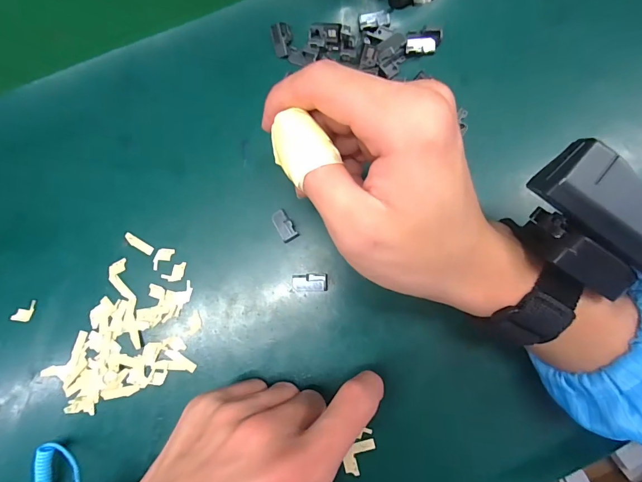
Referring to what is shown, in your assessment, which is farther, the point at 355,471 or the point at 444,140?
the point at 355,471

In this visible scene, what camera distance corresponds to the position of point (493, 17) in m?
0.247

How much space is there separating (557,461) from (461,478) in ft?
0.176

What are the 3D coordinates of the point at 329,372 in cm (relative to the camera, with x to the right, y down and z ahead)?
(0.5, 8.0, 22.6)

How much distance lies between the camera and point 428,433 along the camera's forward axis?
222mm

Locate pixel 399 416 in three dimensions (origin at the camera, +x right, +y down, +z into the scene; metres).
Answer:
(0.047, 0.105, 0.223)

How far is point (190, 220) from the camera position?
0.244 metres

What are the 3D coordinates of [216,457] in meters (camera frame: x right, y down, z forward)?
(-0.044, 0.092, 0.159)

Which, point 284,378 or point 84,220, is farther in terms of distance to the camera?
point 84,220

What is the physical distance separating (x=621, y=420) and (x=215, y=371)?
0.677 ft

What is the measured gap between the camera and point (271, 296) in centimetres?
23.5

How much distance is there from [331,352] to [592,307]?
0.447 feet

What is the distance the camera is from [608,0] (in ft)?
0.805

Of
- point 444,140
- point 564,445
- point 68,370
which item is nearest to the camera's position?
point 444,140

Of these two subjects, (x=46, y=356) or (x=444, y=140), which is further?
(x=46, y=356)

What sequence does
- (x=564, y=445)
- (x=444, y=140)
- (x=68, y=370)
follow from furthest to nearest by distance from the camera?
(x=68, y=370), (x=564, y=445), (x=444, y=140)

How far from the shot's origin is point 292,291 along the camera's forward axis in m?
0.233

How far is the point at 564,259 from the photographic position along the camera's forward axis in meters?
0.148

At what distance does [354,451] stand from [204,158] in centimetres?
20.9

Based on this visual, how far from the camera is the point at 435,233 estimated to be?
143mm

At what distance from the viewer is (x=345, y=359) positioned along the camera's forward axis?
0.227 m

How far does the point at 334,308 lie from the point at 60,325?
0.178 m

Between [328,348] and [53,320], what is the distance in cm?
18.0
